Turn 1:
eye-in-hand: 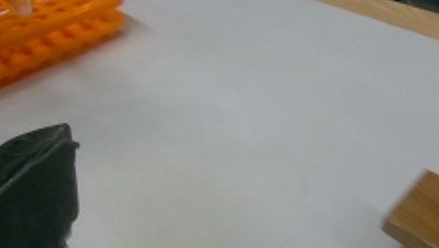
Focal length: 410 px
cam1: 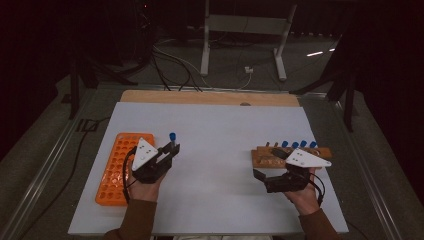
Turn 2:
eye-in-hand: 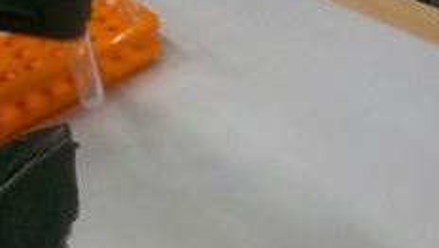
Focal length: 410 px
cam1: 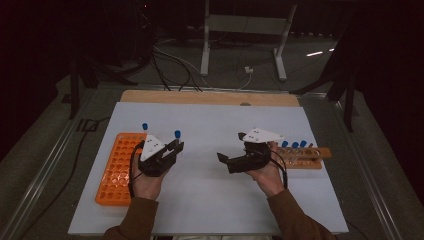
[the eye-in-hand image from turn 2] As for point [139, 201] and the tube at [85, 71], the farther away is point [139, 201].
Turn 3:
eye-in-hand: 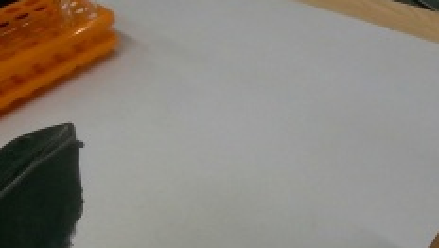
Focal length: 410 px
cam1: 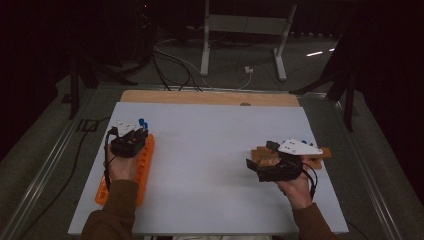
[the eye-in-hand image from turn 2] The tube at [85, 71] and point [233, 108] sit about 0.15 m from each other.
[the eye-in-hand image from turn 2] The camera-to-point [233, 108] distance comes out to 0.34 m.
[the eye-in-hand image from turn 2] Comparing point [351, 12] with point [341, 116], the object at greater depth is point [351, 12].
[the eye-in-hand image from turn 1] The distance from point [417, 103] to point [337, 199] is 0.13 m.
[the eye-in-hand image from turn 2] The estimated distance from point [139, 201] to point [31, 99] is 0.13 m.
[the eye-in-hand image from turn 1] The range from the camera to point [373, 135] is 0.31 m.
